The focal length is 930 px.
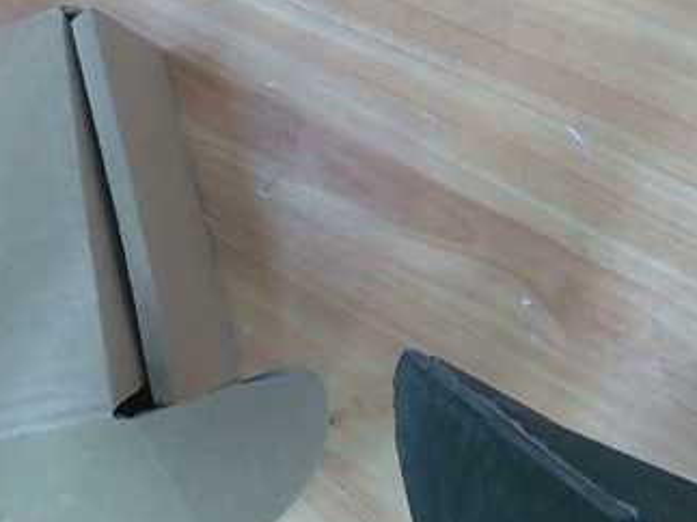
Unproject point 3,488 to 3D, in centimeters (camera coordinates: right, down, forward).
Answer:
(-7.5, 5.0, 19.2)

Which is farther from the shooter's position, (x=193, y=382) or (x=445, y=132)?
(x=445, y=132)

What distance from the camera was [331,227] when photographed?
0.241 m

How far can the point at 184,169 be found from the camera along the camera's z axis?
236mm

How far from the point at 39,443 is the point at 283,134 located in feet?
0.336

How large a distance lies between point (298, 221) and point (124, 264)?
6.0 centimetres

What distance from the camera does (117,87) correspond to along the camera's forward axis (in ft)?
0.659

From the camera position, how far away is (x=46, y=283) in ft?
0.616

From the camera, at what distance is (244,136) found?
243 millimetres

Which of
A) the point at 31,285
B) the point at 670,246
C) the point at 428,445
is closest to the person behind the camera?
the point at 428,445

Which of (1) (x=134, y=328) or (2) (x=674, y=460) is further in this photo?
(2) (x=674, y=460)

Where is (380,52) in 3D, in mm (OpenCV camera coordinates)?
(7, -51, 237)

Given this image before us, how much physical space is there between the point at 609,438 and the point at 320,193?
0.089 metres

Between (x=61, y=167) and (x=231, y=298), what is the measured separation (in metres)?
0.070

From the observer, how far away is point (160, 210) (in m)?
0.210

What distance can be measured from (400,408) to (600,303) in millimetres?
98

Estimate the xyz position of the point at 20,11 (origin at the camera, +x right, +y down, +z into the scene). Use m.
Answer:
(-0.092, -0.071, 0.251)

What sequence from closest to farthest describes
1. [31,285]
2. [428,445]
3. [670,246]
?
[428,445] < [31,285] < [670,246]

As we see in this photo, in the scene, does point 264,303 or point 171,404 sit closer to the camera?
point 171,404

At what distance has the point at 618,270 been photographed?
233 millimetres

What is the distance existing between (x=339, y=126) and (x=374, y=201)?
0.069ft

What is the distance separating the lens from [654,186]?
23.0 centimetres

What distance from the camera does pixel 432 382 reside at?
133mm
